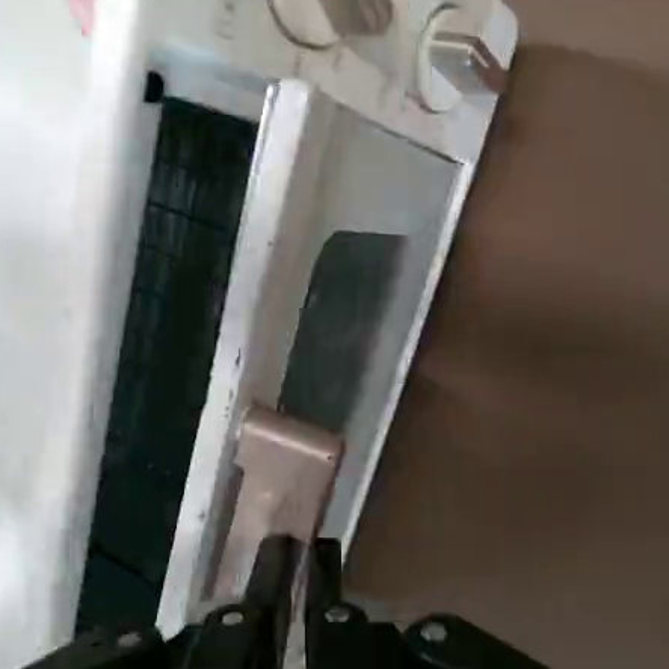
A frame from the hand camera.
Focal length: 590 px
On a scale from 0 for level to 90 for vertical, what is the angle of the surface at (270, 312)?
around 79°

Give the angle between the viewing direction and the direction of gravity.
around 39°

